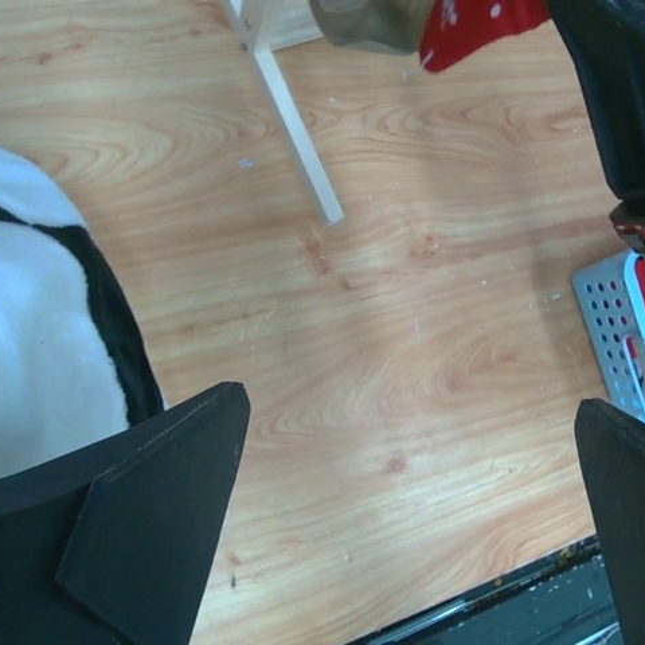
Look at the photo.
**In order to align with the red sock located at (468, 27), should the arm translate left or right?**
Right.

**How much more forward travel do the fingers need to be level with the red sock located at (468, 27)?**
16.8 centimetres.

